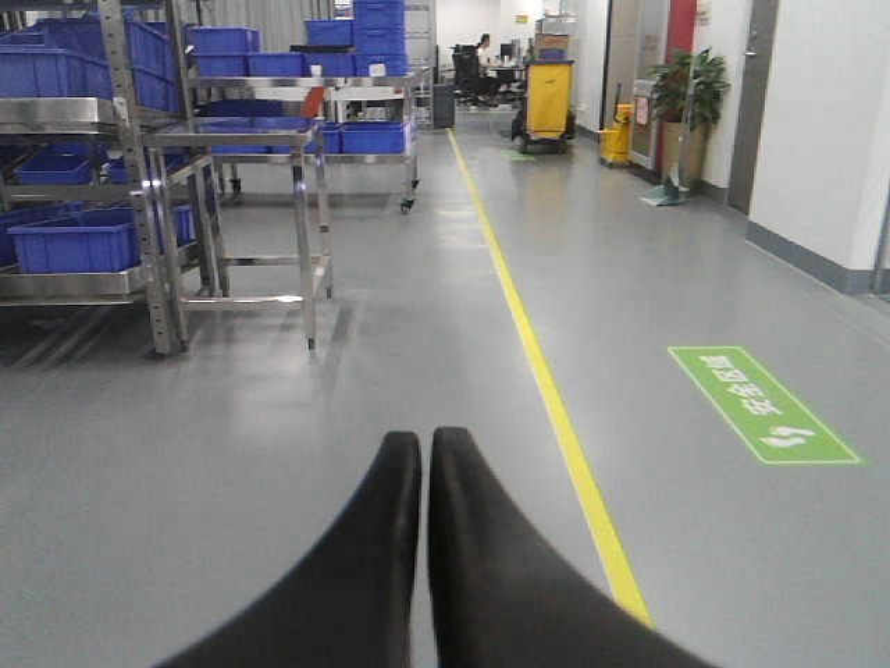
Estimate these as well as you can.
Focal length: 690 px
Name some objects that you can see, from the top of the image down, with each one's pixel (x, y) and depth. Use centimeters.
1. blue plastic crate: [25, 71], 203.9 cm
2. blue plastic crate: [103, 240], 222.8 cm
3. metal table: [210, 256], 298.1 cm

